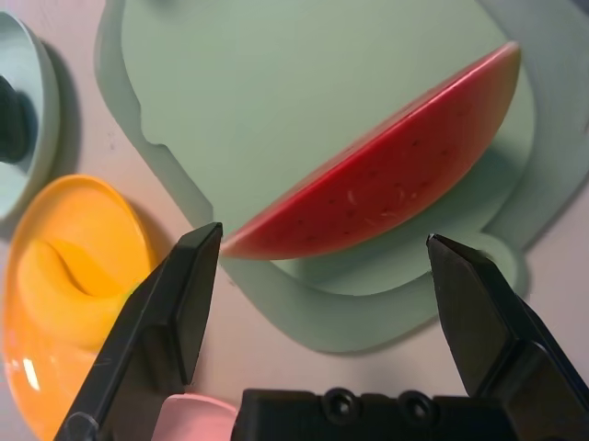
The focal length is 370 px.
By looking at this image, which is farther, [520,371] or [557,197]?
[557,197]

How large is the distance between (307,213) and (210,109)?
142mm

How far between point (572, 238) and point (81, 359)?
31.7 centimetres

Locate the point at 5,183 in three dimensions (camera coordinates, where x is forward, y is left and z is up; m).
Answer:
(0.344, 0.275, 0.038)

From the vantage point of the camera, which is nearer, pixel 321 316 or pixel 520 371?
pixel 520 371

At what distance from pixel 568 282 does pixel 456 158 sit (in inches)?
3.16

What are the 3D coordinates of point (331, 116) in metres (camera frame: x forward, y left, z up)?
(0.199, -0.020, 0.058)

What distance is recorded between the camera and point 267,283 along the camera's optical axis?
224 mm

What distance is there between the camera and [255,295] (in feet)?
0.75

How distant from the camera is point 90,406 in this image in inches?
2.41

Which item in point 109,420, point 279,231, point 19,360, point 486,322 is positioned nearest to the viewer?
point 109,420

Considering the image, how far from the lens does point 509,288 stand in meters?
0.09

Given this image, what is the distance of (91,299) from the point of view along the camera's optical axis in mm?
256

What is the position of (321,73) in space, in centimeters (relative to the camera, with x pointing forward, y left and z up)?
(20.2, -1.5, 8.3)

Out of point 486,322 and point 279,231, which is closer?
point 486,322

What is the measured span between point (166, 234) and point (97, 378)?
19.6 centimetres

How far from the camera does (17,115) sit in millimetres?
322

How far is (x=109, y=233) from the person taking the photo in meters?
0.27

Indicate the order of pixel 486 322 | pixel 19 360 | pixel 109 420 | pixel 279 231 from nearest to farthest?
pixel 109 420 < pixel 486 322 < pixel 279 231 < pixel 19 360

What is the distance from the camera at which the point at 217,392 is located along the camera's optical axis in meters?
0.24

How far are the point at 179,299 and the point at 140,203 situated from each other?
205mm

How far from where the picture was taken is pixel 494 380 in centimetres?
8.5

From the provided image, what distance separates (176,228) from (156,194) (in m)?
0.03
